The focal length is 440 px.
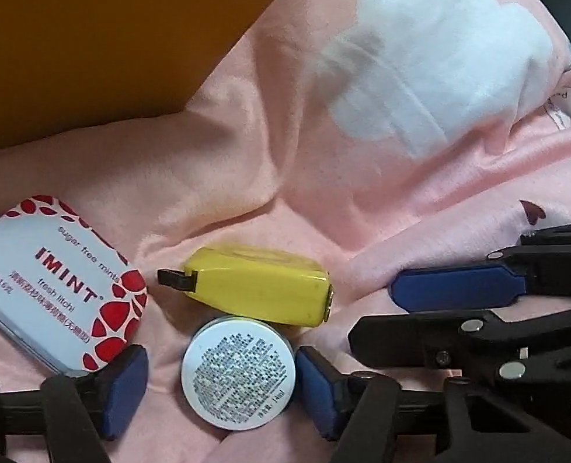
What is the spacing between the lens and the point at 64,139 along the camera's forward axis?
158 millimetres

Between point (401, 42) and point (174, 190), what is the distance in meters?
0.129

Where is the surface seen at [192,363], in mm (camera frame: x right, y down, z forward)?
(-28, 41, 129)

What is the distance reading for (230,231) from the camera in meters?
0.192

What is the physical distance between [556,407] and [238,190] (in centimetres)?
15.2

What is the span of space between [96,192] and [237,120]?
0.079 m

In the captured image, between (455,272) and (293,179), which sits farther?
(293,179)

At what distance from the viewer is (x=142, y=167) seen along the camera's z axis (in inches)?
6.70

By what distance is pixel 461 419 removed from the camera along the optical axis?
7.8cm

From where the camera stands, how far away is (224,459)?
0.126 metres

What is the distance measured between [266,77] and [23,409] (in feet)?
0.600

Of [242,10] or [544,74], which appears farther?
[544,74]

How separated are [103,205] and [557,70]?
0.273m

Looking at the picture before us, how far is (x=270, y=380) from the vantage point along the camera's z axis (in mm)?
132

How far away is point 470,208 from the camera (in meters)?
0.209

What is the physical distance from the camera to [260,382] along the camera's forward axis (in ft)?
0.432

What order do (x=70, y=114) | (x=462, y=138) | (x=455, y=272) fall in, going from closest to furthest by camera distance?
(x=70, y=114) → (x=455, y=272) → (x=462, y=138)

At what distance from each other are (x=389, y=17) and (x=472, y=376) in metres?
0.164

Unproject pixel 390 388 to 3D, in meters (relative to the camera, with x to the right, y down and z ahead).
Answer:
(0.026, 0.037, 0.098)

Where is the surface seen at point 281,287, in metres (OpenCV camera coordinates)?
(-0.001, 0.019, 0.151)

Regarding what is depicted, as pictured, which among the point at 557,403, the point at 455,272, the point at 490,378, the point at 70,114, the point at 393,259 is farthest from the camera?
the point at 393,259

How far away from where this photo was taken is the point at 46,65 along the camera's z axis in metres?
0.120

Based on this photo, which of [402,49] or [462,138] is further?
[462,138]
